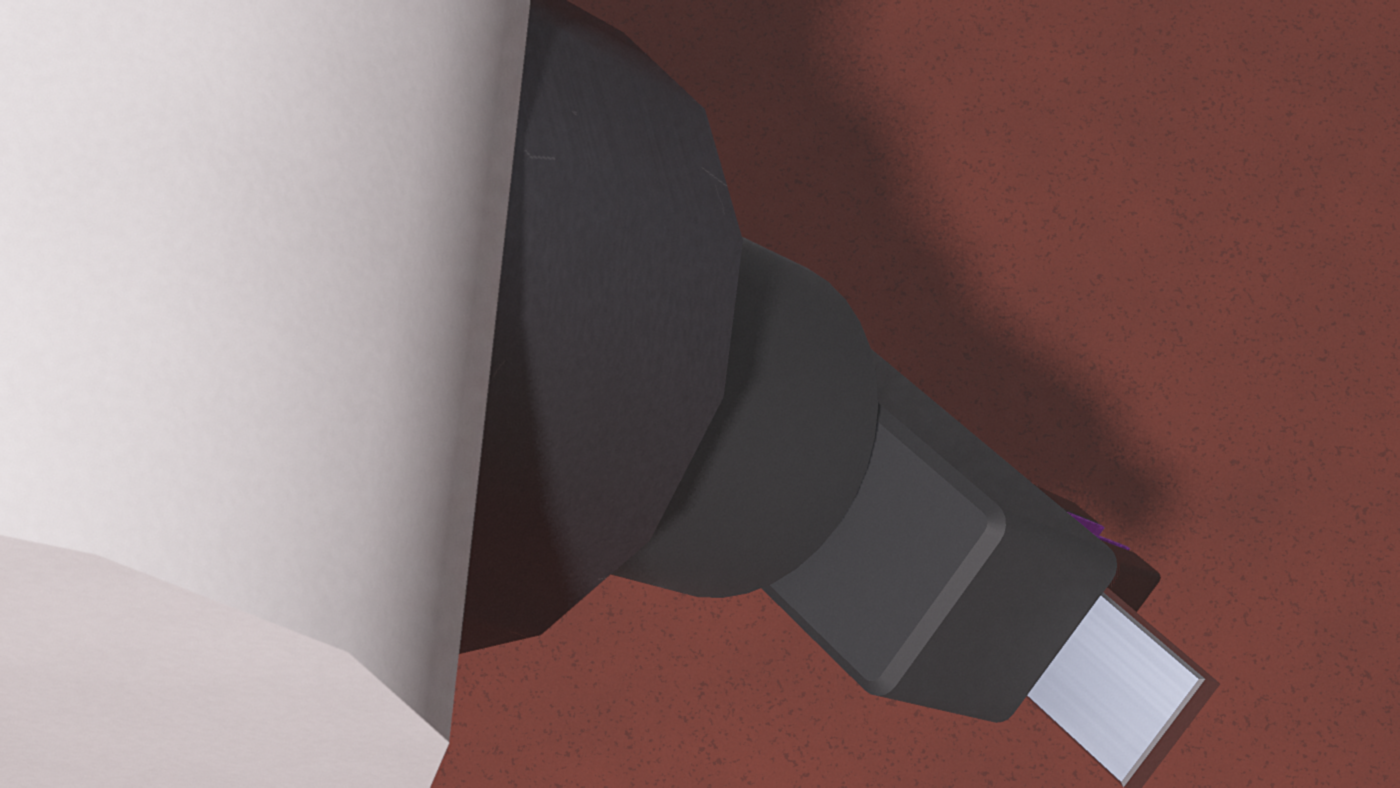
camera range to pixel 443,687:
18.2 centimetres
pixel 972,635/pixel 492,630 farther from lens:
Pixel 972,635
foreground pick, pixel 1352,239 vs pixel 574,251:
Pixel 574,251
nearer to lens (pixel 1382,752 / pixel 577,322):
Pixel 577,322
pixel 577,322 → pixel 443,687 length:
4.8 centimetres
